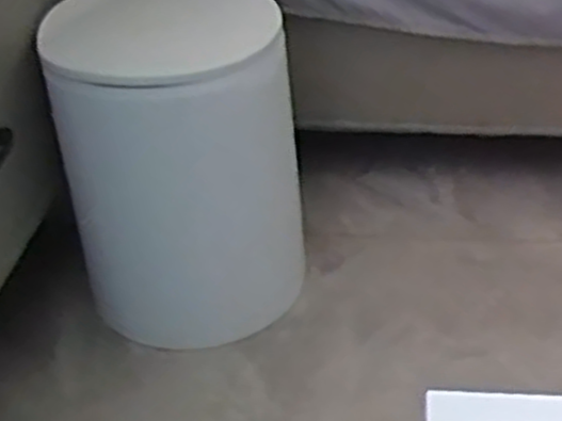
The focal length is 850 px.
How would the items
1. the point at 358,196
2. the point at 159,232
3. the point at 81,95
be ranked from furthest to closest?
the point at 358,196 → the point at 159,232 → the point at 81,95

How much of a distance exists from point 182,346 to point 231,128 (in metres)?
0.210

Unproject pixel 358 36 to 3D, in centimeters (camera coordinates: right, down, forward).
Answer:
(7.2, -16.0, 78.2)

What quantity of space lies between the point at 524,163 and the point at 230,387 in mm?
465

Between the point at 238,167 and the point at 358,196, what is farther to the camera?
the point at 358,196

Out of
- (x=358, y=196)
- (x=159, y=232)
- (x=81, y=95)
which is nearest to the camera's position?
(x=81, y=95)

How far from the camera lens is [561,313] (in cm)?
75.4

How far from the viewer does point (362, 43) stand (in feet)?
2.574

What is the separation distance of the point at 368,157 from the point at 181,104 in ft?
1.369

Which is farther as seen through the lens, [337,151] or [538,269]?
[337,151]

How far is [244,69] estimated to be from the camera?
63.4 cm

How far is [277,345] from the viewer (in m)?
0.735

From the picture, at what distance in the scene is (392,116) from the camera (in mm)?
814

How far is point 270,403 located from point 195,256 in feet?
0.437

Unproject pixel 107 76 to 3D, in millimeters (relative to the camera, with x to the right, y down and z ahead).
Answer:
(-122, -95, 603)

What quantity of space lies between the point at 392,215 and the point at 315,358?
0.226 m

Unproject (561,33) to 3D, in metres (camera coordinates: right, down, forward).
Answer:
(0.253, -0.160, 0.765)

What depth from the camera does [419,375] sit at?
0.712 metres

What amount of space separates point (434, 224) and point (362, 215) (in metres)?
0.075

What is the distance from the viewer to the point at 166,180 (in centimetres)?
63.1

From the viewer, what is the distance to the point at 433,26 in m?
0.797

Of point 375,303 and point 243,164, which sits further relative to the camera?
point 375,303

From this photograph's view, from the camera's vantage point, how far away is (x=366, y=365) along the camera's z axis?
2.362 ft
